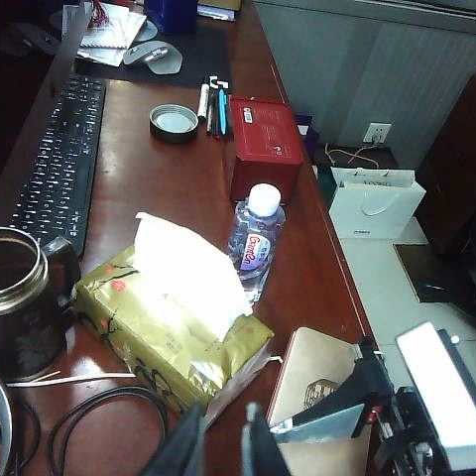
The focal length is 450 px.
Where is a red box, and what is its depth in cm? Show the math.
Location: (270, 151)
Opposite edges: (235, 149), (303, 149)
Size in pixels = 303 - 235 = 68 px
Physical size ~ 10.5 cm
Depth = focal length * physical size / size in pixels = 450 * 10.5 / 68 = 69.5 cm
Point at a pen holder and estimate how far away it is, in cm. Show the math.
Location: (173, 17)
Opposite edges: (148, 17), (195, 17)
Size in pixels = 195 - 148 = 47 px
Physical size ~ 10.7 cm
Depth = focal length * physical size / size in pixels = 450 * 10.7 / 47 = 102.4 cm
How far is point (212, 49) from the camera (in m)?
1.024
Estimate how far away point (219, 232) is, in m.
0.669
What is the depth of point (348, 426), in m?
0.316
